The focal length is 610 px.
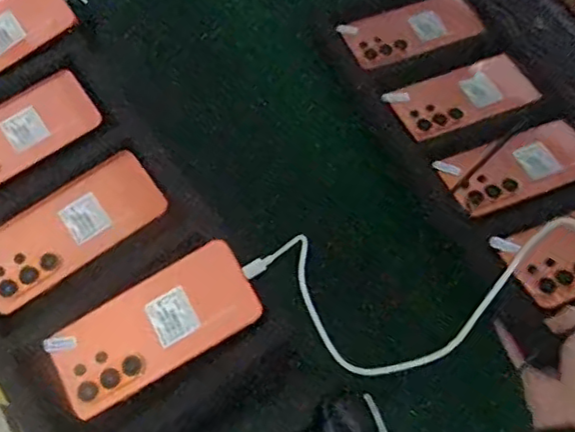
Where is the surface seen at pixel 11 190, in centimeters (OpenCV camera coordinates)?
(-25.2, -2.3, 55.9)

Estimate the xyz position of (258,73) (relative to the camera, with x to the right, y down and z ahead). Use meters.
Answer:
(-0.030, -0.145, 0.626)

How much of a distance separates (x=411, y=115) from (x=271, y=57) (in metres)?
0.165

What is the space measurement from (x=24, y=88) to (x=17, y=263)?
0.579ft

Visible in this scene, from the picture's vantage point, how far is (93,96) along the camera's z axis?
591mm

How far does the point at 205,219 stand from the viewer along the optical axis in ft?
1.792

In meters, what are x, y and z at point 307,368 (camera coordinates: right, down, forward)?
(0.018, 0.134, 0.539)

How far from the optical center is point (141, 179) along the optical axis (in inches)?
22.06

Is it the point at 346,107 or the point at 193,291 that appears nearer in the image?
the point at 193,291

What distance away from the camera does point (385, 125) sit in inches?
25.83

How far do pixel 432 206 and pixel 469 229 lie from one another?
0.137ft

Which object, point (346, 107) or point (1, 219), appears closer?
point (1, 219)

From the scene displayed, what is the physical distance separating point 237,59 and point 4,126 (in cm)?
23.2

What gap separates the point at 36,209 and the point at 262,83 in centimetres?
24.8

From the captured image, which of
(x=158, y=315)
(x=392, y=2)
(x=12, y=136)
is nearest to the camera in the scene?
(x=158, y=315)

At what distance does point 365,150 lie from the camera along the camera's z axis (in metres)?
0.628

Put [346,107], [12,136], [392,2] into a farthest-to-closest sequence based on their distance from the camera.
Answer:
1. [392,2]
2. [346,107]
3. [12,136]

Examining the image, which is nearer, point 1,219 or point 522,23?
point 1,219

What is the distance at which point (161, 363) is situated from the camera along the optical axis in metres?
0.492

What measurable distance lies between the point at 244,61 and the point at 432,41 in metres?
0.248

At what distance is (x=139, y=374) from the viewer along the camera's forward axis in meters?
0.490

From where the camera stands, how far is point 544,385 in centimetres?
47.4

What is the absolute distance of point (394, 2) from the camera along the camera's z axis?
76.0cm
